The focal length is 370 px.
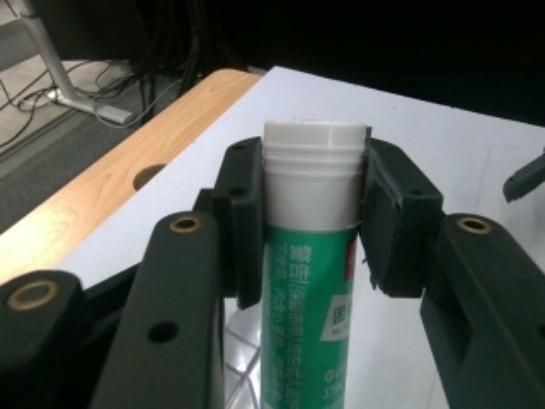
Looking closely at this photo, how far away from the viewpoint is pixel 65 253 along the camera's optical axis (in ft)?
1.114

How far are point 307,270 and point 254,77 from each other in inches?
20.05

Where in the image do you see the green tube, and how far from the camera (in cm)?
(307, 288), 9.7 cm

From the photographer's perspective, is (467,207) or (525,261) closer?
(525,261)

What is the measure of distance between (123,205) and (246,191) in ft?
1.007

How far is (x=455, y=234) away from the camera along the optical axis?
7.4cm

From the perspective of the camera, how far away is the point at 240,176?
0.294 feet

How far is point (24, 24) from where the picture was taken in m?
1.365

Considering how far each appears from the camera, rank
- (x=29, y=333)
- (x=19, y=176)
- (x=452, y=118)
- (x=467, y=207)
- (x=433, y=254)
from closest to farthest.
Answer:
(x=29, y=333) < (x=433, y=254) < (x=467, y=207) < (x=452, y=118) < (x=19, y=176)

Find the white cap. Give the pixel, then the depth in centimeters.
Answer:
[315,142], 9.2 centimeters

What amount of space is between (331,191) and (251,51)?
1.181 metres

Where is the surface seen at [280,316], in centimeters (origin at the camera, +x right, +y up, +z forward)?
(0.2, -3.0, 9.9)

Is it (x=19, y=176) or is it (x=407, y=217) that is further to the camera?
(x=19, y=176)

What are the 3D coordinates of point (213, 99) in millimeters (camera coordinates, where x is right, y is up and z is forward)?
(-82, 147, 521)

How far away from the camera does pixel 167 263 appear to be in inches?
2.64

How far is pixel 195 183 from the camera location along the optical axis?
1.222 ft

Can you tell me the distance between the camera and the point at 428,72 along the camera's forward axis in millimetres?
891

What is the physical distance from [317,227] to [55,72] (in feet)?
5.714

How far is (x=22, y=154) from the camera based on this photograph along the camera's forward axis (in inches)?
56.60
